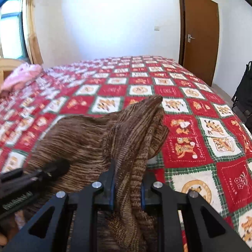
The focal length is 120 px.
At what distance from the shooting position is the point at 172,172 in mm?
164

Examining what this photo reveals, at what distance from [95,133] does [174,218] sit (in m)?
0.141

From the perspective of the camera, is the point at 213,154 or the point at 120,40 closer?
the point at 213,154

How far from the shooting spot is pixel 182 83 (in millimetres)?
437

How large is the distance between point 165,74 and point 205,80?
84.76 inches

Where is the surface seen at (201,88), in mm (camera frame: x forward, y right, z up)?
(408, 317, 162)

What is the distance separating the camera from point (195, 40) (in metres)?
1.444

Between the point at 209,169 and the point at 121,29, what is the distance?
227.0 centimetres

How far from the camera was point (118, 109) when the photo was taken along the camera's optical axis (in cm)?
30.4

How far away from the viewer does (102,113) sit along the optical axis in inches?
11.55

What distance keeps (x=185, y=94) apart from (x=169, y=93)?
62 mm

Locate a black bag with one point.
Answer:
(251, 87)

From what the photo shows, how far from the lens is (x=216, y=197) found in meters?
0.115

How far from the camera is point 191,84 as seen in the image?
43.1 centimetres

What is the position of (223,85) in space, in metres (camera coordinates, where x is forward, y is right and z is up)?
(1.671, 1.936, 0.852)

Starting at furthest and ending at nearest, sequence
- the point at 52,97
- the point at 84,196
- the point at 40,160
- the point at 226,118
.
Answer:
1. the point at 52,97
2. the point at 226,118
3. the point at 40,160
4. the point at 84,196

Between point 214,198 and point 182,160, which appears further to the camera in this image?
point 182,160

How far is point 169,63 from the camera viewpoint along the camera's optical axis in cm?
72.5
